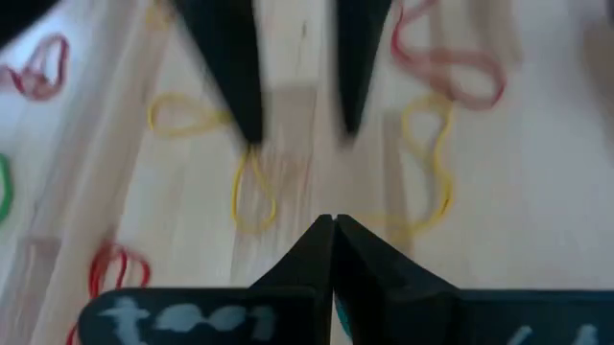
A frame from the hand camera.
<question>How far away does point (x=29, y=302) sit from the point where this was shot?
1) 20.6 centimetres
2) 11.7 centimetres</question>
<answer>1) 20.6 centimetres</answer>
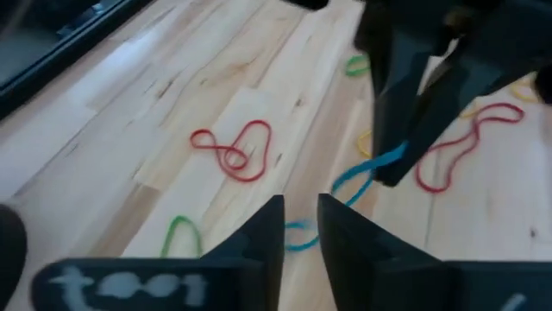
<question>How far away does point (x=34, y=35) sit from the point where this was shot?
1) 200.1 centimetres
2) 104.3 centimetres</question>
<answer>1) 200.1 centimetres</answer>
